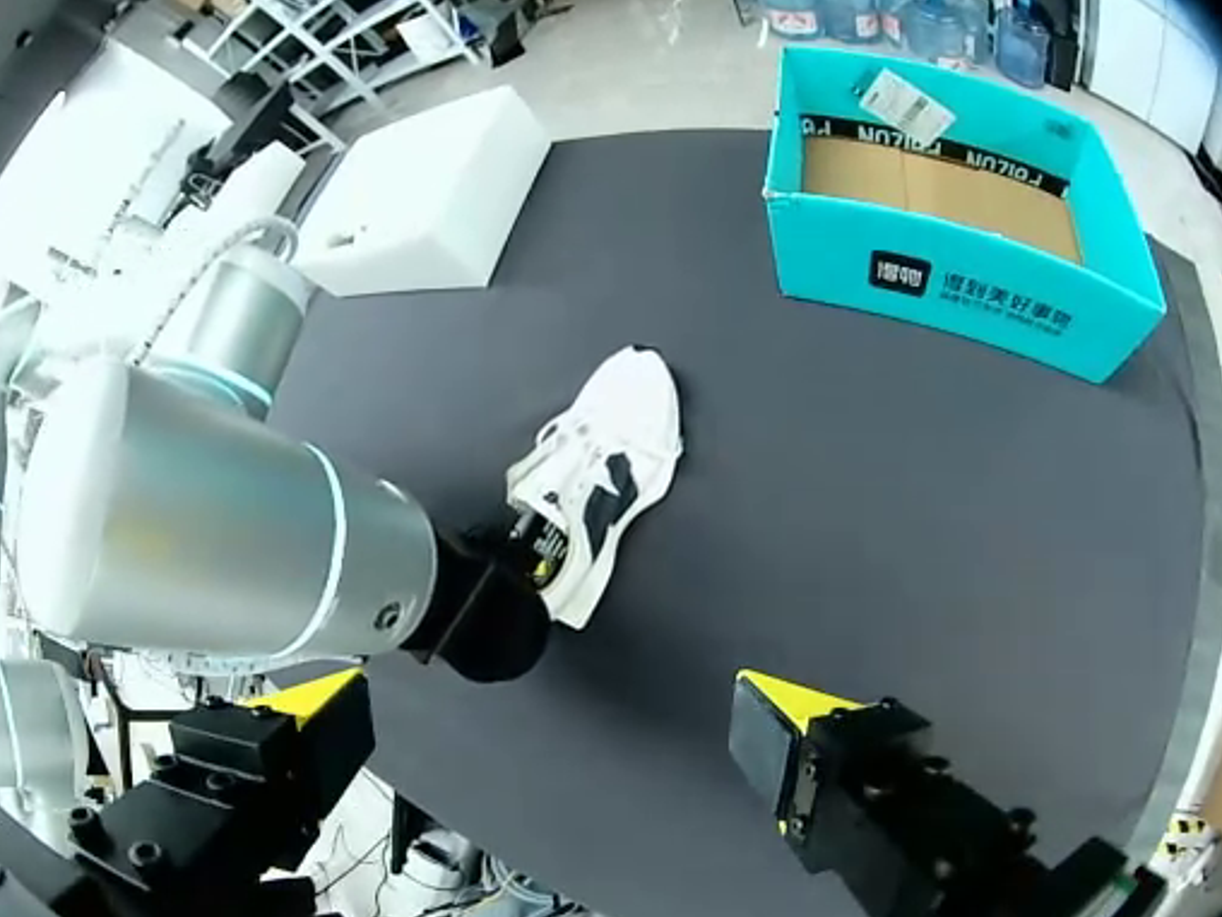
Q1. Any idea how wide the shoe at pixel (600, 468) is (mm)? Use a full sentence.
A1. For the shoe at pixel (600, 468), the width is 116 mm.

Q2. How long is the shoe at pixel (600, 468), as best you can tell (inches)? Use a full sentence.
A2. In real life, the shoe at pixel (600, 468) is about 8.7 in long.

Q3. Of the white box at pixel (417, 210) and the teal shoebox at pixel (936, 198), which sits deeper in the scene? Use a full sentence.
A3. Out of the white box at pixel (417, 210) and the teal shoebox at pixel (936, 198), the one further from the camera is the white box.

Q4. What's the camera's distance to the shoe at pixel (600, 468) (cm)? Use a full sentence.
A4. Relative to the camera, the shoe at pixel (600, 468) sits at a depth of 44.0 cm.

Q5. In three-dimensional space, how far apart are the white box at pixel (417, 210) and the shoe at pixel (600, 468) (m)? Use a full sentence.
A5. The straight-line distance between the white box at pixel (417, 210) and the shoe at pixel (600, 468) is 0.425 m.

